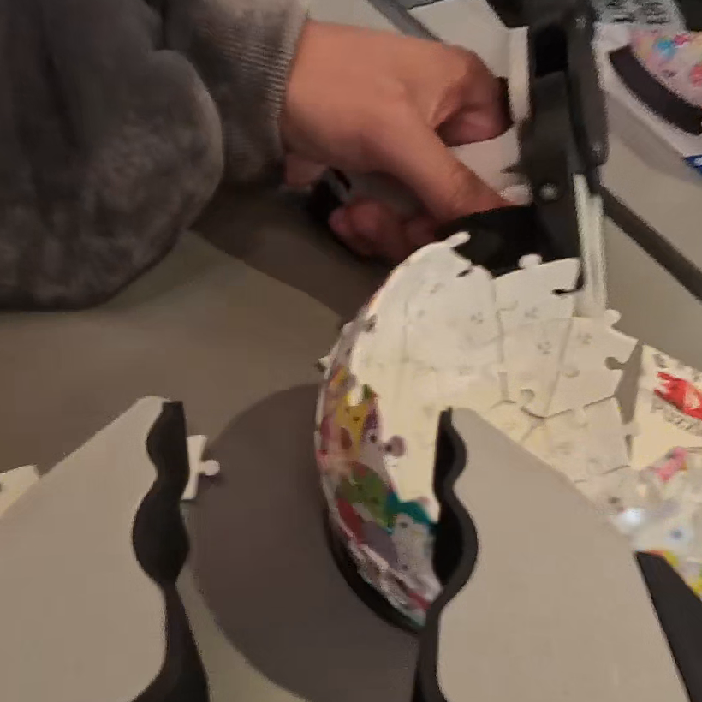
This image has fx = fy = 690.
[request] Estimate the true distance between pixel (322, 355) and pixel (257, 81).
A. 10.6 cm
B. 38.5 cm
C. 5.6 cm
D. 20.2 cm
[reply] A
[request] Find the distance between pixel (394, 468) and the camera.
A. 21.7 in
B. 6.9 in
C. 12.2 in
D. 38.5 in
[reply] B
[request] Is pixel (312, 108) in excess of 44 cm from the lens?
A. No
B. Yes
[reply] A
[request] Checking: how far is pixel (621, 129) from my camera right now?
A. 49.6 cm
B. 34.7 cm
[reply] A
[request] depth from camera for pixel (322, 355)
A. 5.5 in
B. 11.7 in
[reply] B
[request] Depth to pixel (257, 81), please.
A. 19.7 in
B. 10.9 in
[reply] B
